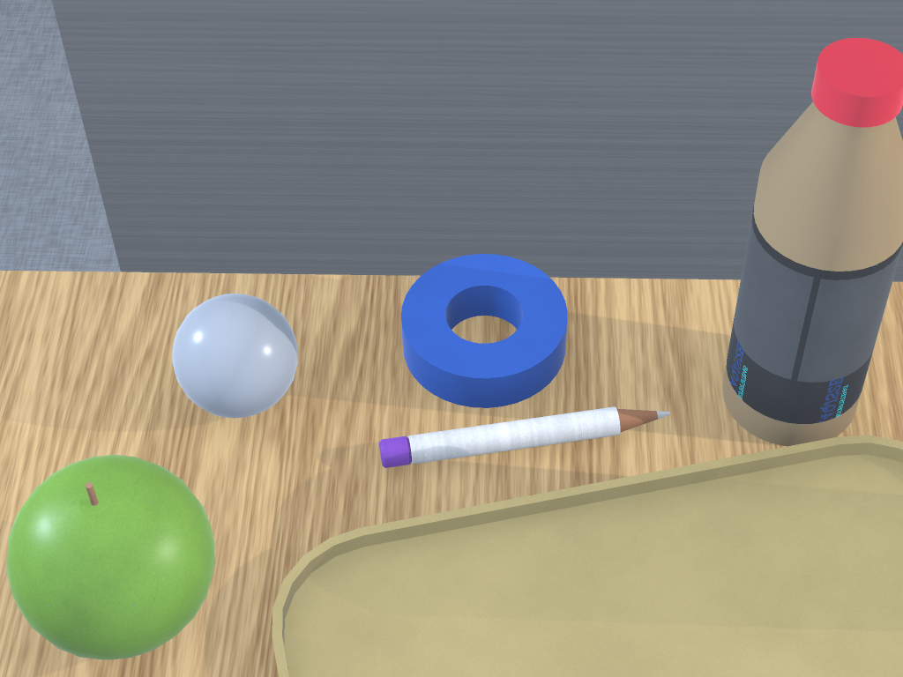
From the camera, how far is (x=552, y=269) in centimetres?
113.8

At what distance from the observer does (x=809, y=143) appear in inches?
21.22

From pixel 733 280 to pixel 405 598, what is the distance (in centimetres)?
21.2

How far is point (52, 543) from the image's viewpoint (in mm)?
537

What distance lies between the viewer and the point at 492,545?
604mm

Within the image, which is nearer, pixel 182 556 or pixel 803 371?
pixel 182 556

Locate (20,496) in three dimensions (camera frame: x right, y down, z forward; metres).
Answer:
(-0.169, 0.062, 0.626)

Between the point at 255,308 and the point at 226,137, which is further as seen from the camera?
the point at 226,137

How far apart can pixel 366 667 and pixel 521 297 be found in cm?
17.4

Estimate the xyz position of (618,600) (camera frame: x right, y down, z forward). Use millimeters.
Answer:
(61, 96, 587)

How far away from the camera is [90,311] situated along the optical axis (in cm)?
68.9

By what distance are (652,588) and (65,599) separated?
8.30 inches

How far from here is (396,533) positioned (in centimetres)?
60.3

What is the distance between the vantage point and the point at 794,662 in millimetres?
569

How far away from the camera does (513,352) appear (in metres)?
0.645

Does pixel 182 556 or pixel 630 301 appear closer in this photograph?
pixel 182 556

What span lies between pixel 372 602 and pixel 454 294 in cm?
14.2
